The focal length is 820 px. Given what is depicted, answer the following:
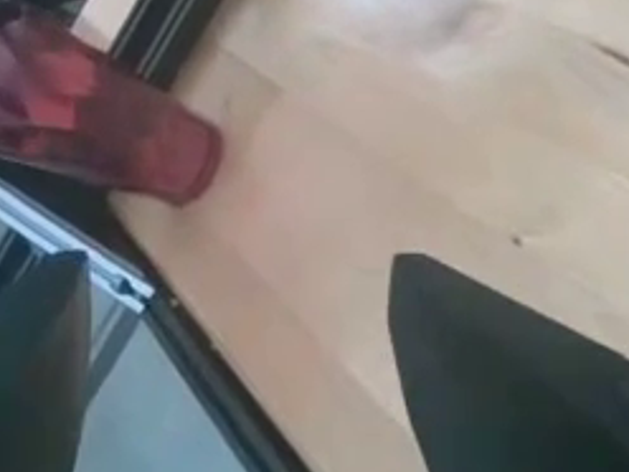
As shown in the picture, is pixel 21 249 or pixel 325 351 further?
pixel 21 249

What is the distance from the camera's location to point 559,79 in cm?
37.8

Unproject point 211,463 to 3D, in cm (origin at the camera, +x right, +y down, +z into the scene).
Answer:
(-5.7, 12.1, 45.1)

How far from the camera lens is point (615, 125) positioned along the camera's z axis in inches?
14.03

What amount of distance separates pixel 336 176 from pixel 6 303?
37.6 cm

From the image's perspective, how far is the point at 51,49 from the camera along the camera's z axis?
0.46 metres

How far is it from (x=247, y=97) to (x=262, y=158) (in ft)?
0.17

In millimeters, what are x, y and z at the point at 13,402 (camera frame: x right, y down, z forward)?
(-24, 13, 65)

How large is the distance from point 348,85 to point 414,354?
14.53 inches

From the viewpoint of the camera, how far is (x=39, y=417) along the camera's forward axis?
73 millimetres

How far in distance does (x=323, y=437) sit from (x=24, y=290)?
0.34 meters

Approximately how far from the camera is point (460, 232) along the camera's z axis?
391mm

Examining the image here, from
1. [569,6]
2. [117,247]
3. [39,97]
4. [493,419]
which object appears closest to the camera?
[493,419]

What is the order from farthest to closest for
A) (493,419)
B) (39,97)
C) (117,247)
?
1. (117,247)
2. (39,97)
3. (493,419)

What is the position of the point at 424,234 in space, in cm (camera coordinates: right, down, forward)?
(5.0, -0.1, 40.3)

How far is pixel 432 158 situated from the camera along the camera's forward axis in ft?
1.36

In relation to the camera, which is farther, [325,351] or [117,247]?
[117,247]

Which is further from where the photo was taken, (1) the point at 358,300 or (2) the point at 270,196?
(2) the point at 270,196

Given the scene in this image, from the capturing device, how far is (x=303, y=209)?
0.46 metres

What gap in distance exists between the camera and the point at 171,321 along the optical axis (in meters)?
0.51

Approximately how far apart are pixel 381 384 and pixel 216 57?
0.878ft

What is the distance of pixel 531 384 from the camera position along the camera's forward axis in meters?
0.08

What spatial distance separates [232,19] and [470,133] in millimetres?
227
